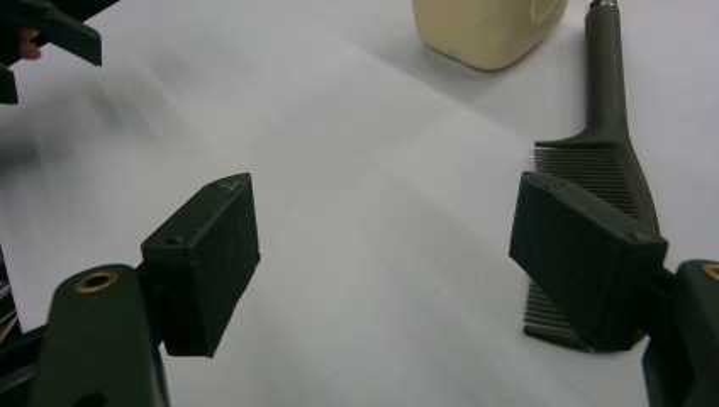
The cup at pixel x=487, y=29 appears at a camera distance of 21.7 centimeters.
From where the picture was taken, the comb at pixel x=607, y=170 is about 18.4 centimeters away.
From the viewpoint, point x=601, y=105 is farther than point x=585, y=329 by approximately 12.3 centimeters.
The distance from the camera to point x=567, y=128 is 21.3 centimeters.
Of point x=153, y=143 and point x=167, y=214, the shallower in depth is point x=167, y=214.
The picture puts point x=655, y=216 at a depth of 16.9 centimeters.
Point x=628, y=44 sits 23.7 centimeters from the camera.
